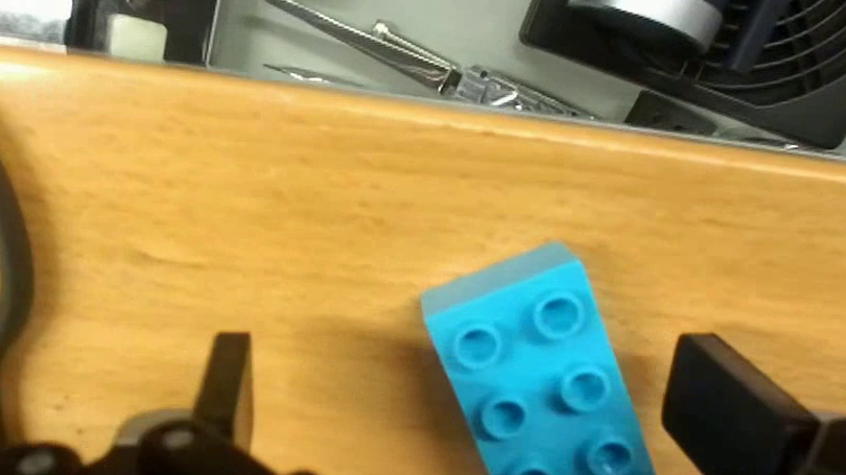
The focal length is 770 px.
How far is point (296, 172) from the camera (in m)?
0.168
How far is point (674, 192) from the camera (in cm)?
16.4
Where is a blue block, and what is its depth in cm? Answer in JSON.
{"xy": [514, 324], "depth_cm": 16.2}
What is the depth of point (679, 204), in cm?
16.5
